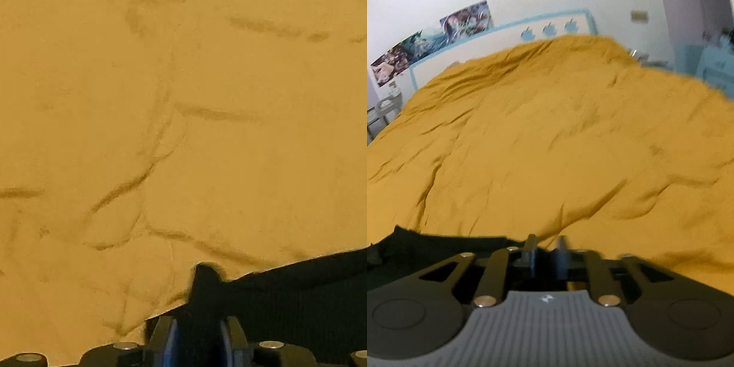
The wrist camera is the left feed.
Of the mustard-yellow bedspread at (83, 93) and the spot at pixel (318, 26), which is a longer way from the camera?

As for the mustard-yellow bedspread at (83, 93) and the spot at pixel (318, 26), the farther away is the spot at pixel (318, 26).

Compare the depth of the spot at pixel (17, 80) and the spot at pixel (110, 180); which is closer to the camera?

Measured from the camera, the closer of the spot at pixel (17, 80) and the spot at pixel (110, 180) is the spot at pixel (110, 180).

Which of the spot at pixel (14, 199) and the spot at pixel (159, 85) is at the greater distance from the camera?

For the spot at pixel (14, 199) versus the spot at pixel (159, 85), the deeper object is the spot at pixel (159, 85).

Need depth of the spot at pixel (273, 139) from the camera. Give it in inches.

The spot at pixel (273, 139) sits 10.7 in from the camera.

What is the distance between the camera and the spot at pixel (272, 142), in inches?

The distance from the camera to the spot at pixel (272, 142) is 10.6 in.

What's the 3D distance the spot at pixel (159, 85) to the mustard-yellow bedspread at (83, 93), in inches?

distance from the spot at pixel (159, 85) to the mustard-yellow bedspread at (83, 93) is roughly 2.0 in

